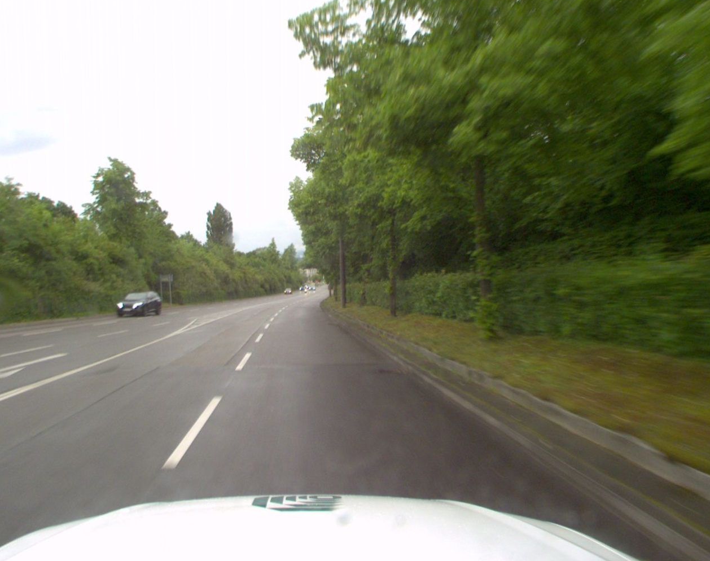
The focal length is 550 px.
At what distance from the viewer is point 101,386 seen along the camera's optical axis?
8812 millimetres

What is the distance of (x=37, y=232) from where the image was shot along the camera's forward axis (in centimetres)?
3151

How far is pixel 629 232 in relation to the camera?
45.2 ft

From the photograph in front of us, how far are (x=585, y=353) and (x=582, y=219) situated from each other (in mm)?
10573

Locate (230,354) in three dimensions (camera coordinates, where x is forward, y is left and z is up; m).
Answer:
(13.89, 3.31, -1.88)

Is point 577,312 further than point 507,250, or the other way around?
point 507,250

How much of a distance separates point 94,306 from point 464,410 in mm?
32418

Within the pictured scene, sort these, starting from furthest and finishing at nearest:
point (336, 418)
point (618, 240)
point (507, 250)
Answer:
point (507, 250) → point (618, 240) → point (336, 418)

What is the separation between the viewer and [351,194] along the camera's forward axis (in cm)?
1975

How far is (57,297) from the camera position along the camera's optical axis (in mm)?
29494

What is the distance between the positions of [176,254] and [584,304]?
52.3 meters

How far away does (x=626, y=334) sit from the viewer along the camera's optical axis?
7613 mm

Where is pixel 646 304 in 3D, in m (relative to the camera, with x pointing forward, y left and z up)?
(7.14, -3.47, -0.29)

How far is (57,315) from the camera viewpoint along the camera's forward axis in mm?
28939

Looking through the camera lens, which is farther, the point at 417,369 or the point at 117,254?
the point at 117,254

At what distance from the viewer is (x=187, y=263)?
62349 millimetres

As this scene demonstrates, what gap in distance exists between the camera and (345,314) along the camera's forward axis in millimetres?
27647

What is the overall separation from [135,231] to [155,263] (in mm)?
6005

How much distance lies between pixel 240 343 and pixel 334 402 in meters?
9.30

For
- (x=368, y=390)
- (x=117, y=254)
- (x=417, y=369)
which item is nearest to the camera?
(x=368, y=390)

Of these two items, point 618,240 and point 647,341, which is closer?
point 647,341

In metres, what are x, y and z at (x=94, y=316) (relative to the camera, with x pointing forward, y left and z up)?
(32.84, 16.63, -2.22)

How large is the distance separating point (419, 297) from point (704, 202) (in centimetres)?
799
